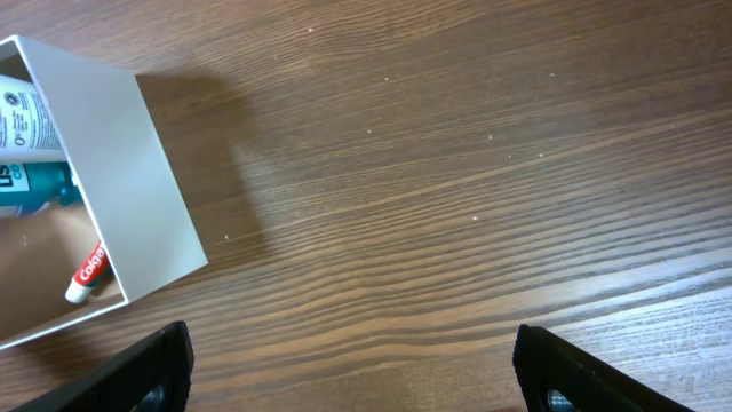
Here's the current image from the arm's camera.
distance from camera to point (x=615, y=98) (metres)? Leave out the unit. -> 0.291
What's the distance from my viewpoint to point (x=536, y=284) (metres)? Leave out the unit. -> 0.313
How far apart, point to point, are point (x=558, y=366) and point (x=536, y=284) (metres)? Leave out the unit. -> 0.262
